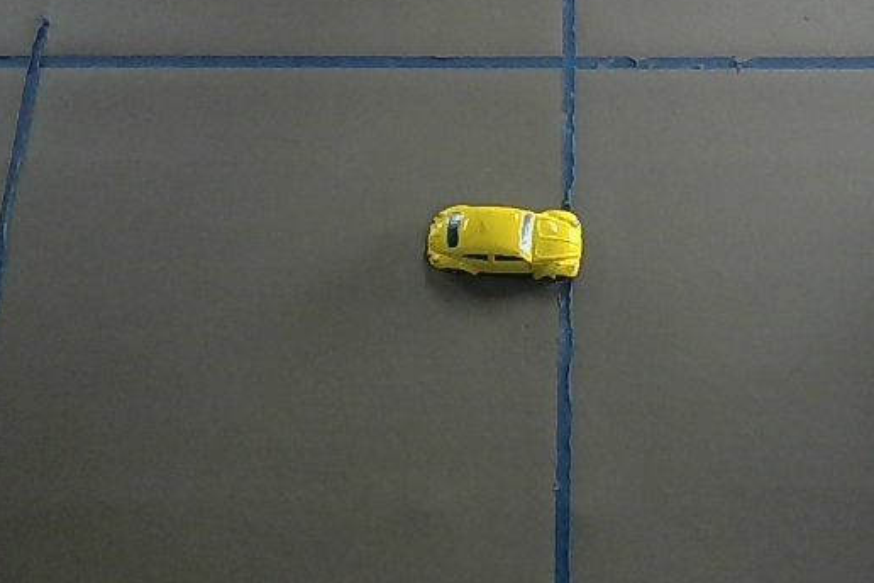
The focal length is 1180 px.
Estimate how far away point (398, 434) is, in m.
0.798
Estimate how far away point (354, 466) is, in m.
0.790
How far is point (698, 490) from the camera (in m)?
0.788
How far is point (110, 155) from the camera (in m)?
0.865
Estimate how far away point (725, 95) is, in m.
0.891
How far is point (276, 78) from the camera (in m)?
0.893
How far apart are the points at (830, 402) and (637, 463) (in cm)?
13.9
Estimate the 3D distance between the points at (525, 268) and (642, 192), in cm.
10.4
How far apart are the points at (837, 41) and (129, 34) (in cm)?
53.9
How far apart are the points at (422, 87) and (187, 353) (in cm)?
25.5
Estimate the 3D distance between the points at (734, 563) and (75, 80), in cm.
59.4
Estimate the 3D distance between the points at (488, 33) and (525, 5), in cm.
3.8
